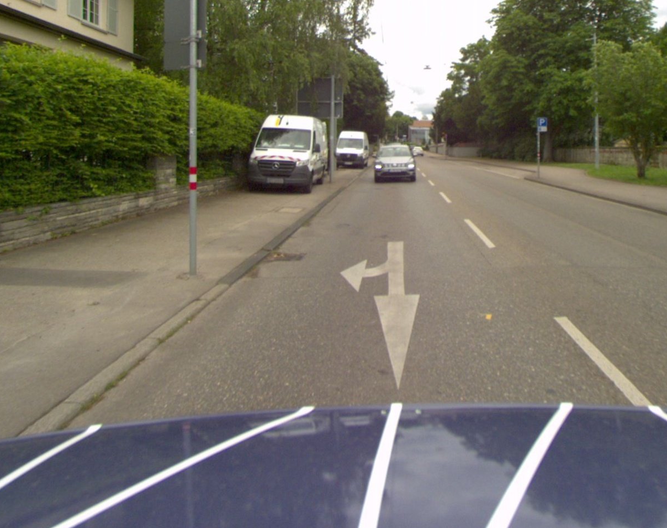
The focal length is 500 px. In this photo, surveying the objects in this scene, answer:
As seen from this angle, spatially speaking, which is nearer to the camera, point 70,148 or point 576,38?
point 70,148

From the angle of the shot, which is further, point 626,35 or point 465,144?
point 465,144

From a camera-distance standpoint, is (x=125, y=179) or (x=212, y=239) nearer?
(x=212, y=239)

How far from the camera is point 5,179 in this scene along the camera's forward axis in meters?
7.55

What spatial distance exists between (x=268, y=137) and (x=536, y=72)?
28.9 m

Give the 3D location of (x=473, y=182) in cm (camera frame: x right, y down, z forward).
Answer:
(724, -403, 2465)

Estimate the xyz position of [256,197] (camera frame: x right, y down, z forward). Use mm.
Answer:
(-2268, -2116, 15921)

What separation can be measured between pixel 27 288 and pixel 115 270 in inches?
51.4

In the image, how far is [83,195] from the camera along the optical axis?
9.28 meters

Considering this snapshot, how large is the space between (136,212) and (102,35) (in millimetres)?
9503

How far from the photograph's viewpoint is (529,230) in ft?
33.4

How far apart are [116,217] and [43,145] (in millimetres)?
2585

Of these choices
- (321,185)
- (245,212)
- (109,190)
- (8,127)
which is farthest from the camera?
(321,185)

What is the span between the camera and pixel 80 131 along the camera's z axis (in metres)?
8.34

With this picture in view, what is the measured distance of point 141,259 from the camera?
7.84m

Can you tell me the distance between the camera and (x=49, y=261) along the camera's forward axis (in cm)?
762

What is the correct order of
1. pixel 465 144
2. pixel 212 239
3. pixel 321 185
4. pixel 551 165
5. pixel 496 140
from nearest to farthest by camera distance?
pixel 212 239
pixel 321 185
pixel 551 165
pixel 496 140
pixel 465 144

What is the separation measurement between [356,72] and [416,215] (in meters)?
50.4

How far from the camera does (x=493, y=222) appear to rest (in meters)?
11.2

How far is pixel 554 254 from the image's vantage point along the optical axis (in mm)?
7888

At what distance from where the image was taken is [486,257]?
25.7 feet

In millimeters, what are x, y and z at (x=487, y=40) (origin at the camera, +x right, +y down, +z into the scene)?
(20602, -29217, 60423)

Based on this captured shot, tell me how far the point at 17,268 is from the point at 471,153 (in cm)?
6488
